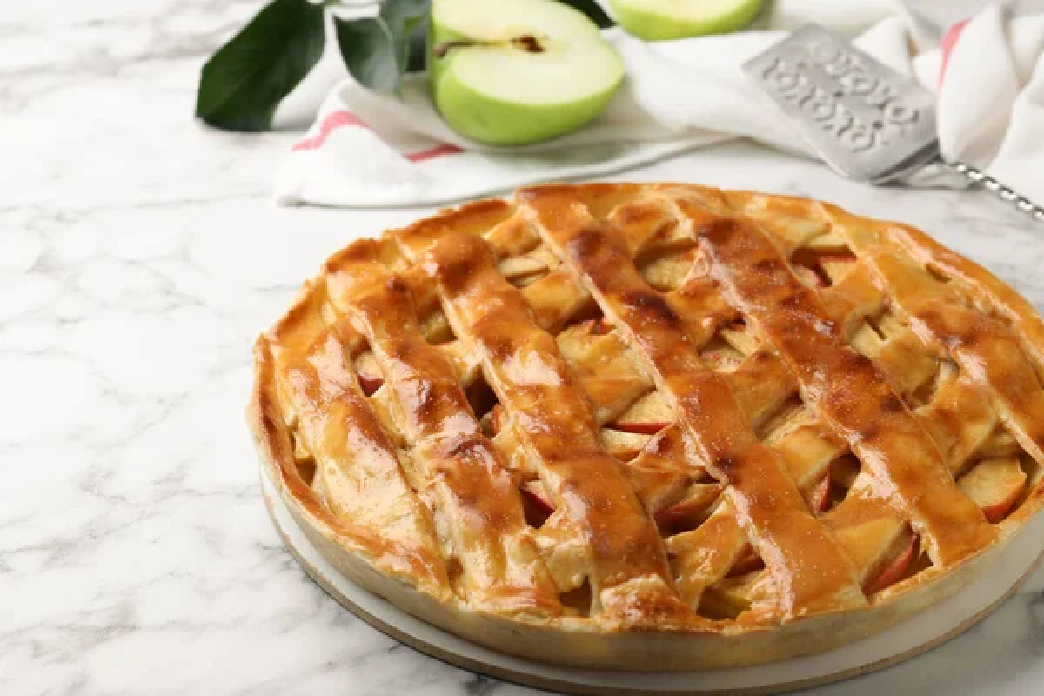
(1) Say the depth of the serving spatula. [m]
Solution: Roughly 0.800 metres.
(2) Say the depth of point column 959, row 545. [m]
Solution: Roughly 0.598 metres.
(3) Say the depth of point column 274, row 136. [m]
Solution: Roughly 0.840 metres.
(4) Say the depth of point column 159, row 202. [m]
Solution: Roughly 0.799 metres.
(5) Say the depth of point column 176, row 89. [m]
Solution: Roughly 0.874 metres.
(6) How long would a straight line from the serving spatula seen at column 858, row 112 to point column 959, row 545 be? [m]
Solution: Roughly 0.250 metres.
(7) Judging from the image, how far is point column 274, row 136 from point column 176, row 89? [m]
Solution: Roughly 0.061 metres.
